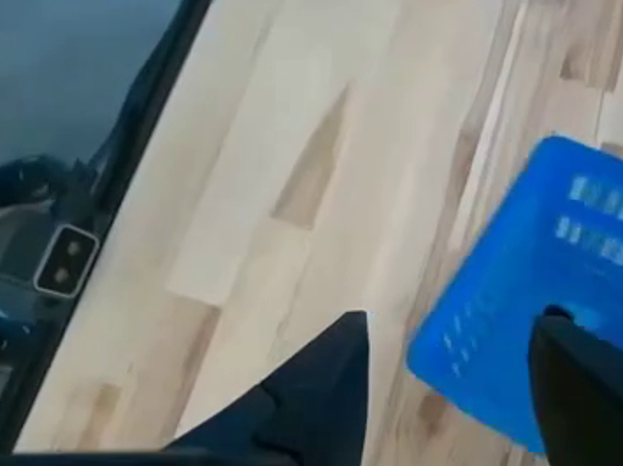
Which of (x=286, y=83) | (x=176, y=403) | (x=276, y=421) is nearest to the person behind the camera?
(x=276, y=421)

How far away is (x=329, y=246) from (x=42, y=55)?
125.9 cm

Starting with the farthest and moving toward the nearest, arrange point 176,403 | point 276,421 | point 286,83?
point 286,83
point 176,403
point 276,421

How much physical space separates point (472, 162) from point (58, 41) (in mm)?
1289

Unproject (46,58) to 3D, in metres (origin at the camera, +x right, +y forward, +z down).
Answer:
(-0.599, 1.407, -0.401)

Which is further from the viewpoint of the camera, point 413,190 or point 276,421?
point 413,190

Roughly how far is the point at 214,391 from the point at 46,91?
3.970ft

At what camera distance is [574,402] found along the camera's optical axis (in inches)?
3.10

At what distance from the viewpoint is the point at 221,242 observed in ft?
1.334

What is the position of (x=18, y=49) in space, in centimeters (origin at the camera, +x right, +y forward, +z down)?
(-66.5, 141.9, -42.2)

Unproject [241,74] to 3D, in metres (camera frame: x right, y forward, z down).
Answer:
(-0.050, 0.433, -0.117)

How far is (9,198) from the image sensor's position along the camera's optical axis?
1.306 metres

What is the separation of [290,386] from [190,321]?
33.5 cm

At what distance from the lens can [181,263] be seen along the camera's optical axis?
0.406 m

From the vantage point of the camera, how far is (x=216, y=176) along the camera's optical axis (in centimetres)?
41.8

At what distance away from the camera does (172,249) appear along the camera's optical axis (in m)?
0.409

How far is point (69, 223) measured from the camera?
0.374 metres

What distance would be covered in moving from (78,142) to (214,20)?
3.312 feet

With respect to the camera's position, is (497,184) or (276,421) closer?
(276,421)

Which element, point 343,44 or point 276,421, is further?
point 343,44

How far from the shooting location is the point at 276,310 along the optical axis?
39.3 cm

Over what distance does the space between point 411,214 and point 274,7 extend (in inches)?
7.57

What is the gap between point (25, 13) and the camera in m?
1.439
